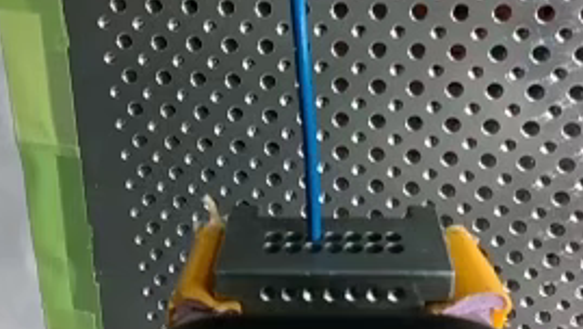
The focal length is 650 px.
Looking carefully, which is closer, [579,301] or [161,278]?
[579,301]

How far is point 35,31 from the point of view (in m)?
0.374

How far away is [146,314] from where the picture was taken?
1.481 ft

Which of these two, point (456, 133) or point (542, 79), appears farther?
point (456, 133)

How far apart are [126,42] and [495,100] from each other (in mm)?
203

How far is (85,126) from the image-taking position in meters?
0.395

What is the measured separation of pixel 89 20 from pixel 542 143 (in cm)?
25.4

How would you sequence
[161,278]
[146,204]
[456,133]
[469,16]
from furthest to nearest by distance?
[161,278], [146,204], [456,133], [469,16]

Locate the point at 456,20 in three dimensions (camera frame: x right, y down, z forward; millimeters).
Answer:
(82, -72, 321)

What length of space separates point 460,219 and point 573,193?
62 millimetres

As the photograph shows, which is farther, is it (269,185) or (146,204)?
(146,204)

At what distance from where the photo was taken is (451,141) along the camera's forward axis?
1.146 ft

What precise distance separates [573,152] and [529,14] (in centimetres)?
7.9

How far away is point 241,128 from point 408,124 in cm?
9.4

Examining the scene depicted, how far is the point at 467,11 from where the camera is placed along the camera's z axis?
32.1 cm

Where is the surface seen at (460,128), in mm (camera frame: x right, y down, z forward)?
(90, -19, 345)

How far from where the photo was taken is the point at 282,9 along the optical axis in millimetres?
337

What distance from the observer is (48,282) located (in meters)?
0.457

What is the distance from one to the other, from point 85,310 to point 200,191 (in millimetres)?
137

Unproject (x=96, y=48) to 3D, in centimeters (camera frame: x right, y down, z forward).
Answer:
(-10.9, -6.5, 37.0)

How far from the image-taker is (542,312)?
15.29 inches

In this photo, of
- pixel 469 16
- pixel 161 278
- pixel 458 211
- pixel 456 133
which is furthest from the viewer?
pixel 161 278

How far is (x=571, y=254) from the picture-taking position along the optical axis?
0.363 metres
